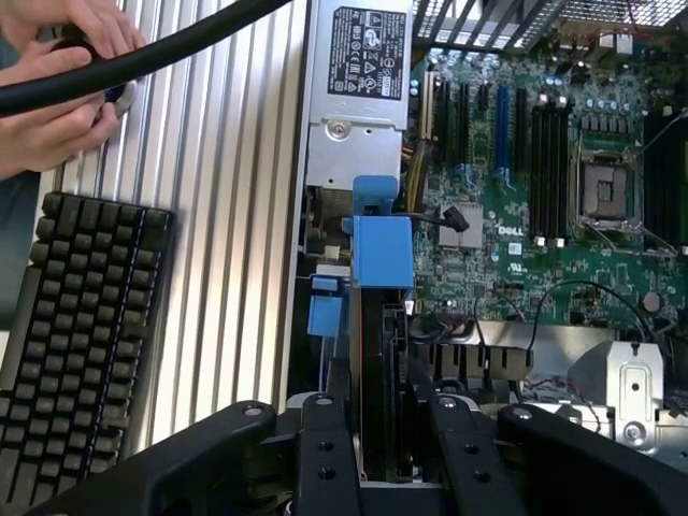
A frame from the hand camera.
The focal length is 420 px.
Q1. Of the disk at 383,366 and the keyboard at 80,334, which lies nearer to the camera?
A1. The disk.

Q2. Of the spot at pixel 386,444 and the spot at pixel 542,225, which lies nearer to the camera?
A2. The spot at pixel 386,444.

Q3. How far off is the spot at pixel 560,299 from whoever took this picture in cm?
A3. Roughly 43.8 centimetres.

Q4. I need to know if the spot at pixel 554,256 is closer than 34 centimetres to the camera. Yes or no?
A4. no

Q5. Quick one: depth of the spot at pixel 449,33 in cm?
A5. Somewhere near 43.7 centimetres.

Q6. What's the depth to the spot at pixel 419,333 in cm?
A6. It's 42.3 centimetres away.

